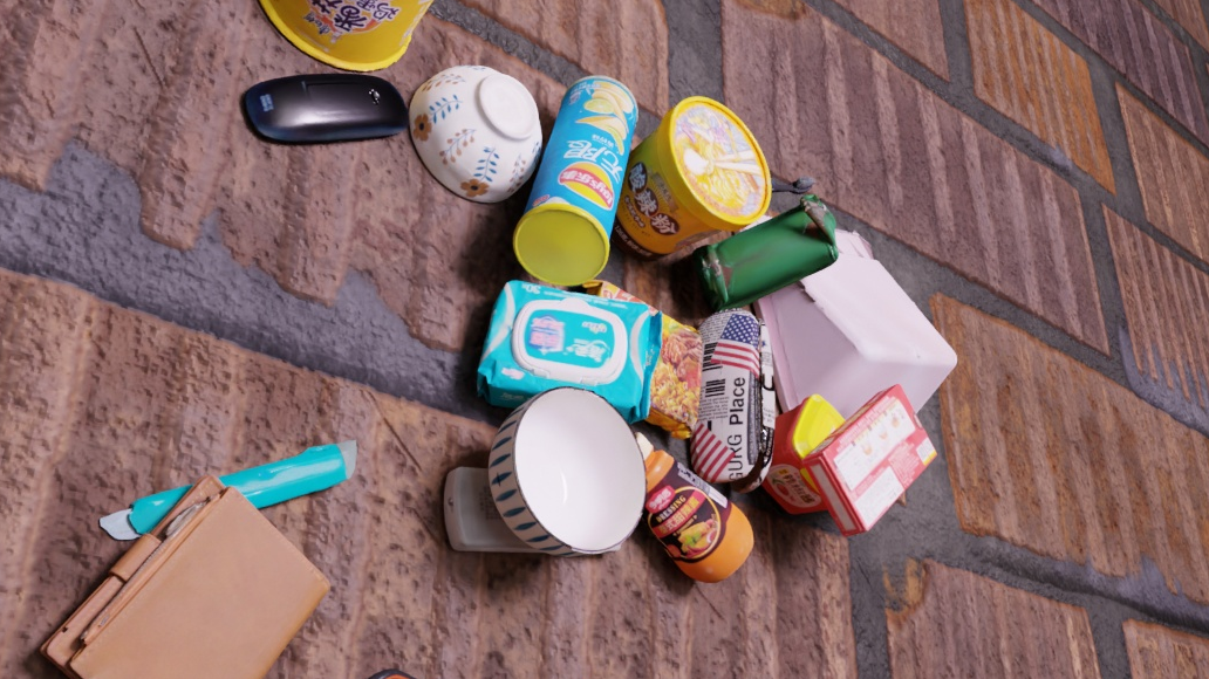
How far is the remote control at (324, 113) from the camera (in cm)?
79.0
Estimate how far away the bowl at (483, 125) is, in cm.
85.7
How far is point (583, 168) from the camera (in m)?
0.825
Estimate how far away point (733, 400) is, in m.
0.894
